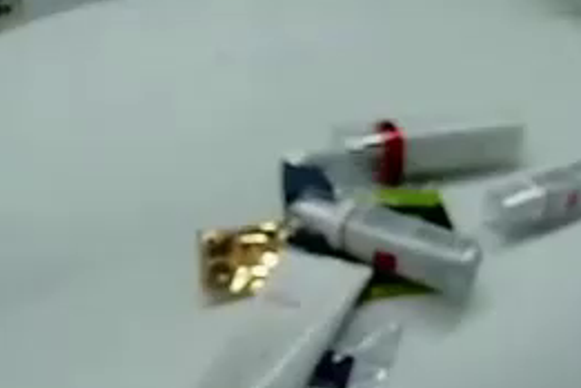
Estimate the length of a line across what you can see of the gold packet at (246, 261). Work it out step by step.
Real size ≈ 5.6 cm
Edge pixels: (201, 269), (284, 255)
Size in the image = √((284 − 201)² + (269 − 255)²) = 84 px
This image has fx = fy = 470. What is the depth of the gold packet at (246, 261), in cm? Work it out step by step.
Distance = focal length × real size ÷ size in the image = 470 × 5.6 ÷ 84 = 31.3 cm
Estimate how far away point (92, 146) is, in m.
0.428
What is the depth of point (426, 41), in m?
0.627
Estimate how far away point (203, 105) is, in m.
0.482
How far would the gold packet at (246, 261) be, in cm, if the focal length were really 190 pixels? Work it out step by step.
Distance = focal length × real size ÷ size in the image = 190 × 5.6 ÷ 84 = 12.7 cm
